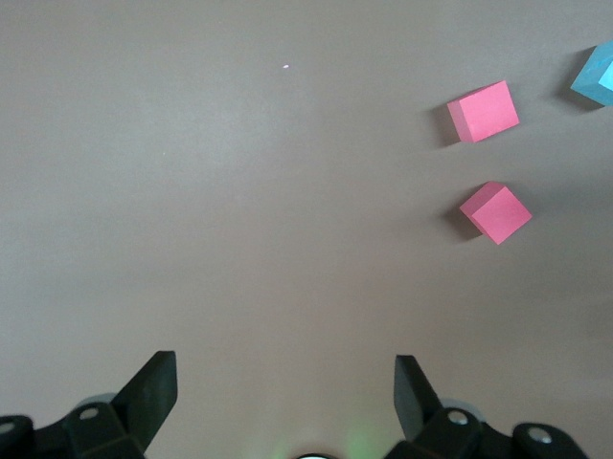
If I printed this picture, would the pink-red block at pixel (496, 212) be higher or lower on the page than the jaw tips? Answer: higher
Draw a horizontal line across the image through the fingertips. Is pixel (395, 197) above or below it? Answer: above
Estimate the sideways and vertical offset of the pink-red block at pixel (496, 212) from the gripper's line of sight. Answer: right by 26.8cm, up by 6.0cm
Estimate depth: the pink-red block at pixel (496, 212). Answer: about 51.0cm
